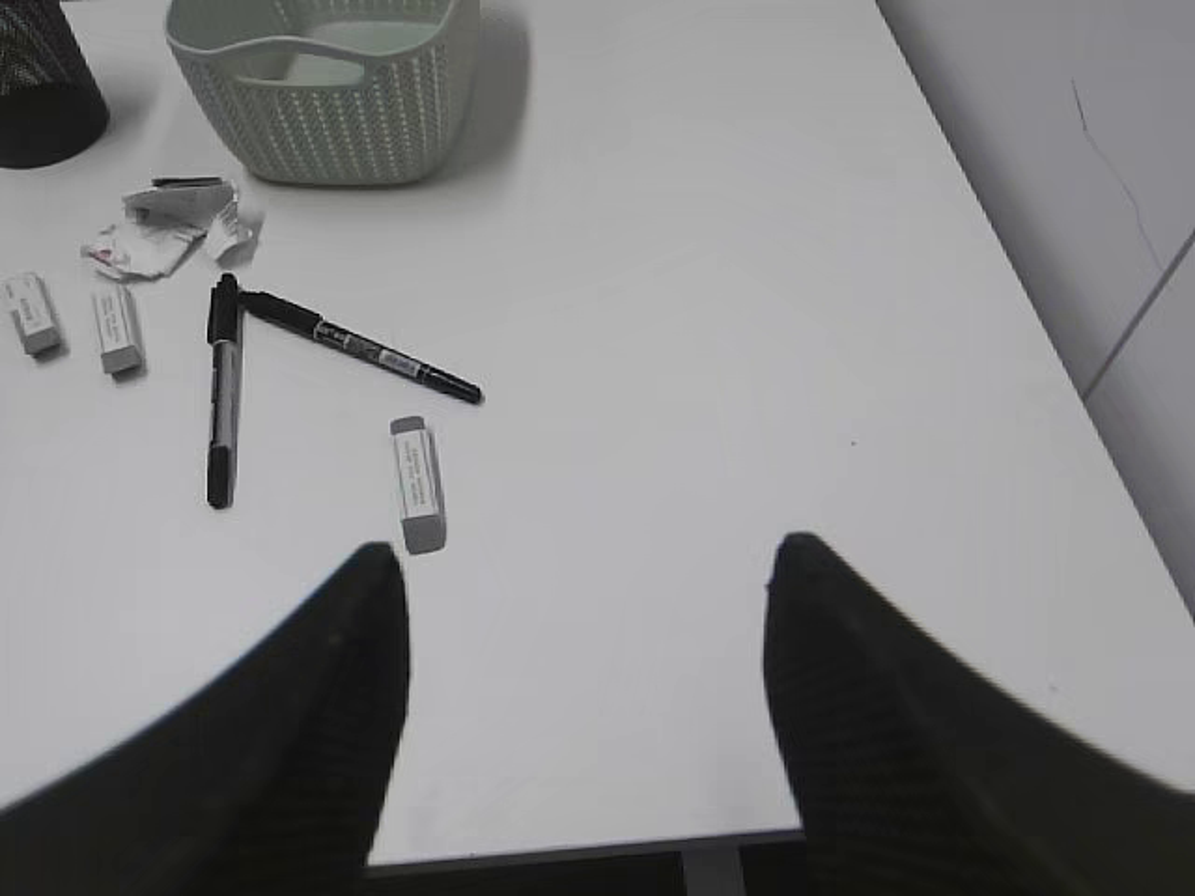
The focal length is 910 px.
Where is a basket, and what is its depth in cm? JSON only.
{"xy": [322, 92], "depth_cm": 46.5}
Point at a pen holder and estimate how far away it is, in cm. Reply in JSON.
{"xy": [51, 103], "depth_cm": 52.8}
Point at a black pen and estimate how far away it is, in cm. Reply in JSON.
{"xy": [264, 307], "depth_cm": 46.2}
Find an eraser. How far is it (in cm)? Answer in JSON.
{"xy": [27, 297], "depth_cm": 46.0}
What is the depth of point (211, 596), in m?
0.372
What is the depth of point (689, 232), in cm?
50.5
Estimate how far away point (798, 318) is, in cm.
46.5
